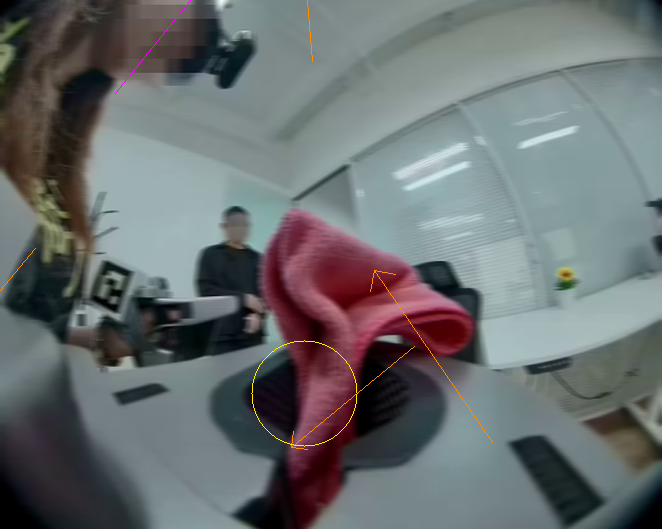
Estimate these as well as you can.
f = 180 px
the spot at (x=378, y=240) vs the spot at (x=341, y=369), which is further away spot at (x=378, y=240)
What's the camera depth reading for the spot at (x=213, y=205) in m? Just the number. 1.5
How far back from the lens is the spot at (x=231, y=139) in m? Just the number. 1.8
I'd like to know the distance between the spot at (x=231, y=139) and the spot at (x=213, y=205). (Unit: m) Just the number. 1.0
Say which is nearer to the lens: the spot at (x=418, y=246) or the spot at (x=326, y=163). spot at (x=418, y=246)
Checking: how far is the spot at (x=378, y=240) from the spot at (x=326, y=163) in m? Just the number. 1.1
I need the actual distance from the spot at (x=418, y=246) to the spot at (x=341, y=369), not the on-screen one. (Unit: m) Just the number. 1.3
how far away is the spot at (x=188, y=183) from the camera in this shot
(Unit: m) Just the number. 1.4
